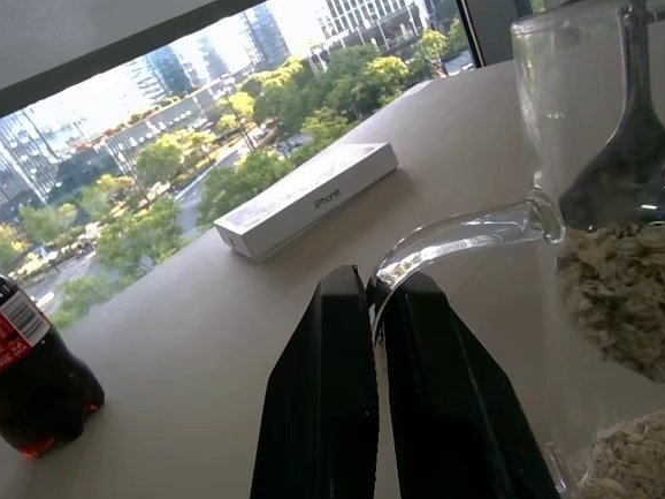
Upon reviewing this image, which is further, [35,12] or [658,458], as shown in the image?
[35,12]

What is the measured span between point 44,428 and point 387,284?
280 mm

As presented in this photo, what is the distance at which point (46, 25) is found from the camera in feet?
1.572

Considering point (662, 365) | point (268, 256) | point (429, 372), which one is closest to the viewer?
point (429, 372)

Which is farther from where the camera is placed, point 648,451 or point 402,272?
point 648,451

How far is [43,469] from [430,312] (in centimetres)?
29.4

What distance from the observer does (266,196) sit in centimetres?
47.4

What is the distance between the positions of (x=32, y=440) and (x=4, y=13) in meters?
0.447

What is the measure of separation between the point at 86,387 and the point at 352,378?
0.923ft

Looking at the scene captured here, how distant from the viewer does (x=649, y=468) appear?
0.406 feet

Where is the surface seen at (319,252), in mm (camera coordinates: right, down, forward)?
(-10, 3, 363)

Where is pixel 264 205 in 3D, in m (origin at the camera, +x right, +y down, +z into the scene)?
(-0.067, -0.043, 0.444)

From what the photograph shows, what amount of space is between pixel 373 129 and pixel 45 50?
1.334 ft

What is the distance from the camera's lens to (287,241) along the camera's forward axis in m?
0.411

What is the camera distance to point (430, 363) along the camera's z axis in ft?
0.217

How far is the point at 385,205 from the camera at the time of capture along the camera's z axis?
0.387 meters

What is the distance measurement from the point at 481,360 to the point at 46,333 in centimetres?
28.1

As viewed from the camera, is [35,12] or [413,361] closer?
[413,361]

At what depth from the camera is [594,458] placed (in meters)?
0.131

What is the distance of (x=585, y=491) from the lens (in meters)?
0.127

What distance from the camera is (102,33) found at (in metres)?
0.507

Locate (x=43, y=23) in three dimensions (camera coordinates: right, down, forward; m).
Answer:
(-0.316, -0.247, 0.478)

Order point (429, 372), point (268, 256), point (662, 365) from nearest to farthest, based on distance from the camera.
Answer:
point (429, 372) < point (662, 365) < point (268, 256)
